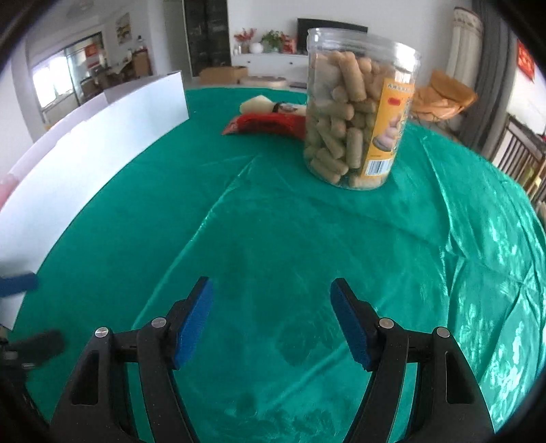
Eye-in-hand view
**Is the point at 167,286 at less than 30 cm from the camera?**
yes

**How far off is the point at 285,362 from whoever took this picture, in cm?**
It's roughly 8.3 cm from the lens.

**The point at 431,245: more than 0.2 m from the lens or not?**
no

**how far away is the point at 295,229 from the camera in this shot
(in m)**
It's roughly 0.132 m from the lens.

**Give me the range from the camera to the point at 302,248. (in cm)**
Its depth is about 12.3 cm.

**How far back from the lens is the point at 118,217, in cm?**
Estimated at 14.3 cm.

